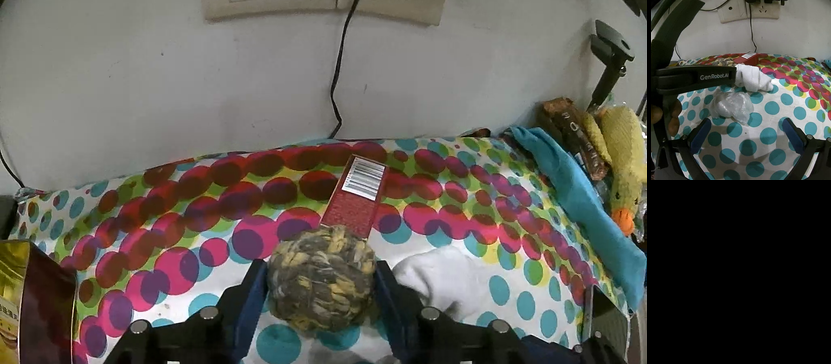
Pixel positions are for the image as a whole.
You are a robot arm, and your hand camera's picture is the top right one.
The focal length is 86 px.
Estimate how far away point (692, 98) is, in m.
0.17
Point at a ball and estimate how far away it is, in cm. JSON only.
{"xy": [723, 62], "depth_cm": 16.3}
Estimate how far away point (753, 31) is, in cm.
19.7
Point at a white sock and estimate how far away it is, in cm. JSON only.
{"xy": [754, 79], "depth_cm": 13.1}
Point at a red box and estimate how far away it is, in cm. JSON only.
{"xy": [750, 58], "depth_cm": 18.2}
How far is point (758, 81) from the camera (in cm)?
13.4
